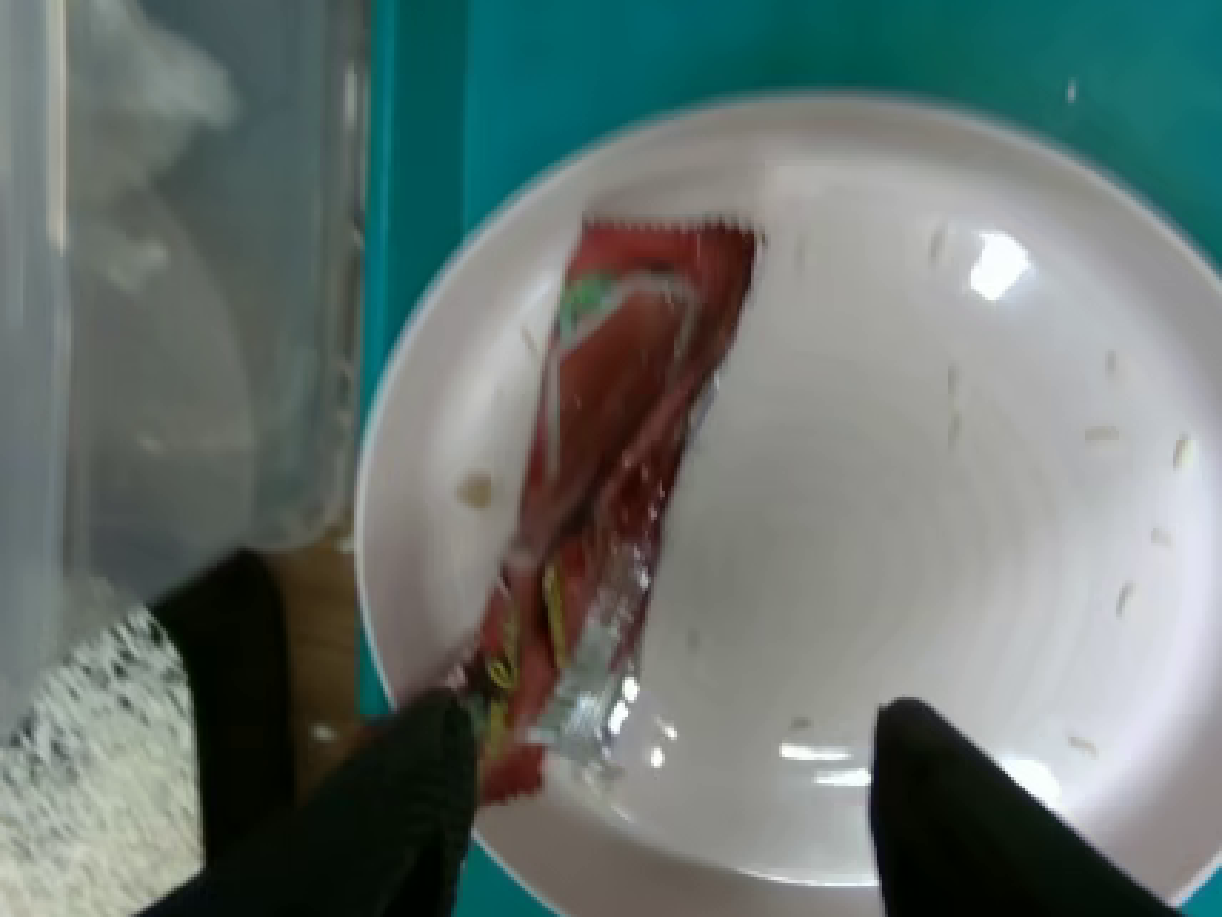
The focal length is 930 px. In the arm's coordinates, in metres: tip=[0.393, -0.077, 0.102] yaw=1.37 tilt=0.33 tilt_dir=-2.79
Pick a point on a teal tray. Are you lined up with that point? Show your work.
Teal tray: pixel (589, 9)
Going straight down, the gripper lands at: (762, 483)
Gap right in the image ≈ -0.038 m
Gap up in the image ≈ 0.096 m
Image right, in the arm's axes = (cos(yaw), sin(yaw)) = (cos(1.37), sin(1.37)) = (0.199, 0.980)
Image up, in the arm's axes = (-sin(yaw), cos(yaw)) = (-0.980, 0.199)
Move = gap right · image right + gap up · image up = -0.038 · (0.199, 0.980) + 0.096 · (-0.980, 0.199) = (-0.102, -0.018) m
Target = tip + move = (0.393, -0.077) + (-0.102, -0.018) = (0.291, -0.095) m
Length of the move = √((-0.102)² + (-0.018)²) = 0.104 m
Lined up (within 0.02 m)? 0.104 ≥ 0.02, so no
